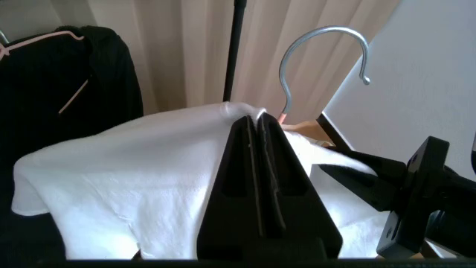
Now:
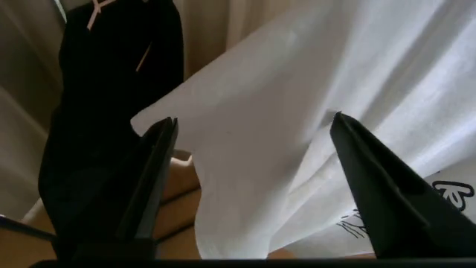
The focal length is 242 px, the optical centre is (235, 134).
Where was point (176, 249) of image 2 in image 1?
out of view
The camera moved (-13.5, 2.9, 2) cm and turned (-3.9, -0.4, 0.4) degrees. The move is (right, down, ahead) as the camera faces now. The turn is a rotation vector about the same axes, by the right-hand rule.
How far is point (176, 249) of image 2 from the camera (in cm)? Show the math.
In image 1: out of view, so can't triangulate
Depth by eye ≈ 113.8 cm
